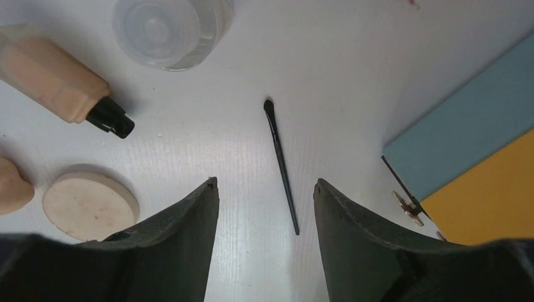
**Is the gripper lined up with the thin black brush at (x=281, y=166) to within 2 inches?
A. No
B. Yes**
A. No

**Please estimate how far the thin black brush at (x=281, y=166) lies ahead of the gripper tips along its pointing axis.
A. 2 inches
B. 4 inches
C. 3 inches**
C. 3 inches

